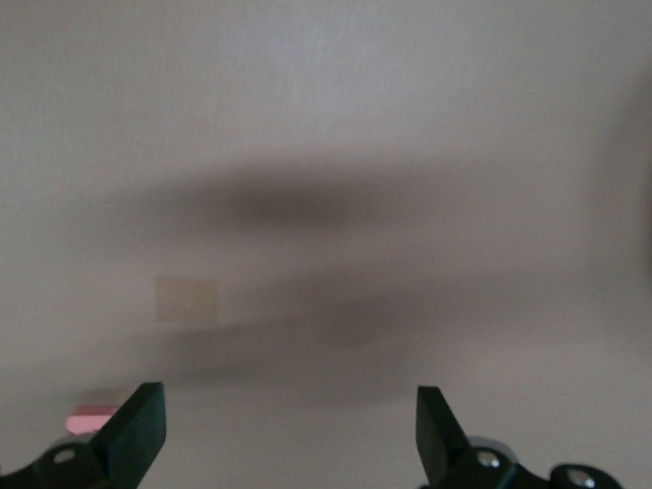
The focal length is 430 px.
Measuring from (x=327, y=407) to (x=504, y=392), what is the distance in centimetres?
9.0

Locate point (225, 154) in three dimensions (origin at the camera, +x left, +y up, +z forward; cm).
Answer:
(4.4, 4.0, 18.8)

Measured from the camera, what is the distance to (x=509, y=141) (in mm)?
186

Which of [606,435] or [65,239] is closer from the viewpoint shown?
[65,239]

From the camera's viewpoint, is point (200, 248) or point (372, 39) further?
point (200, 248)

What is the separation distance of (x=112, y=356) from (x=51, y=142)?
10.6 centimetres

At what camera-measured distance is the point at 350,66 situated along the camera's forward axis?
0.588 ft

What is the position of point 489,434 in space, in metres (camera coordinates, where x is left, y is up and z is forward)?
(-0.085, -0.099, 0.223)

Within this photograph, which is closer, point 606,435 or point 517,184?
point 517,184

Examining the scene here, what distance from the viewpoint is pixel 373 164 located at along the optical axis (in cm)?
18.9

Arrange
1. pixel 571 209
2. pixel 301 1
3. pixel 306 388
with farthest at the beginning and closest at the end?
pixel 306 388
pixel 571 209
pixel 301 1

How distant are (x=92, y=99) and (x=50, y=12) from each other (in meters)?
0.037

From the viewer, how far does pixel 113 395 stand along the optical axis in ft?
0.714

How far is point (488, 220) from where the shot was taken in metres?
0.195

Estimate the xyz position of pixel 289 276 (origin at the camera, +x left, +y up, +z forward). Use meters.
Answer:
(0.017, -0.015, 0.202)

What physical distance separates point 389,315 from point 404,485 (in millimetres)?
99

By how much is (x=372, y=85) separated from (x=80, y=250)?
0.153m

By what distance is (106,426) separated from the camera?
120 millimetres

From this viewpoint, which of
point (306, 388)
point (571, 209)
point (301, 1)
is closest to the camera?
point (301, 1)

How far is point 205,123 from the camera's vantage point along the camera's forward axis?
7.27 inches

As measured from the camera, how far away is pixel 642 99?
0.182m

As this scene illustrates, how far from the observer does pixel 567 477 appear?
0.097 m

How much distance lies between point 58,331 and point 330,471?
0.157 m
